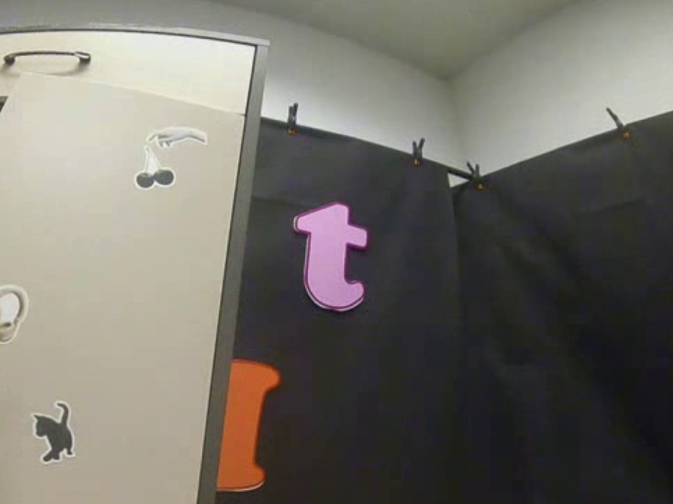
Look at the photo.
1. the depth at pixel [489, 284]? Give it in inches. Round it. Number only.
47
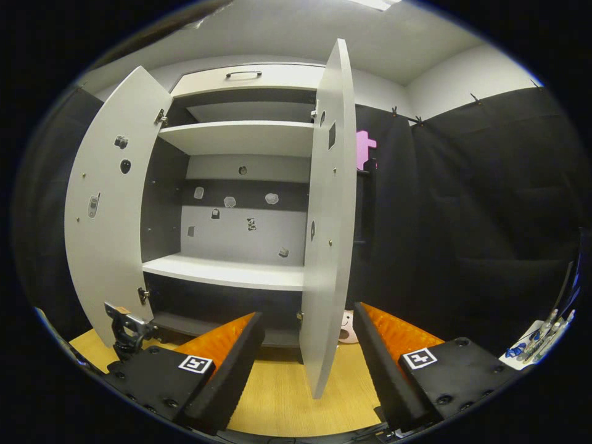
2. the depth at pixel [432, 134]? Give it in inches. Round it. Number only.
37
